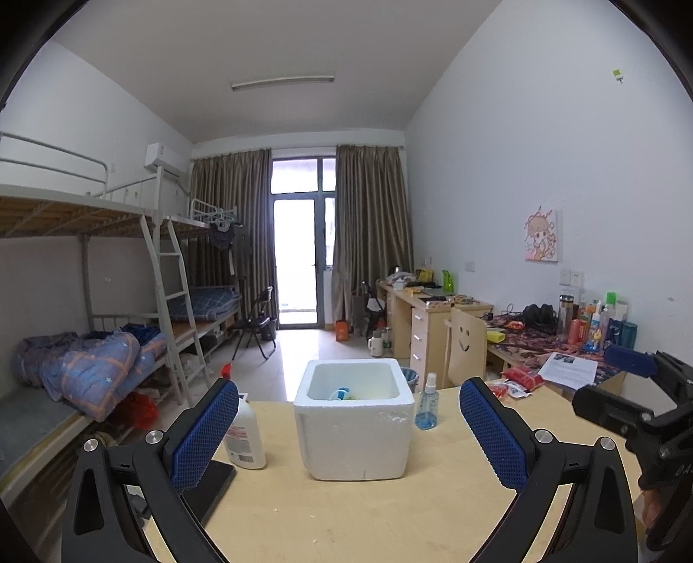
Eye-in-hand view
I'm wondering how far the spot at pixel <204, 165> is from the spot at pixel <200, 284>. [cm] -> Close to 188.1 cm.
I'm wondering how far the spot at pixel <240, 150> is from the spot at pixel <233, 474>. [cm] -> Close to 424.1 cm.
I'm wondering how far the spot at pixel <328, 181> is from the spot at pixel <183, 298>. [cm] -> Close to 265.4 cm.
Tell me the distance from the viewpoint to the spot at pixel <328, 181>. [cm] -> The spot at pixel <328, 181> sits about 372.2 cm away.
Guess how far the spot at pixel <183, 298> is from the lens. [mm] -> That's 3008 mm.
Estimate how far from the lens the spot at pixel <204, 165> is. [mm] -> 3306 mm or so.
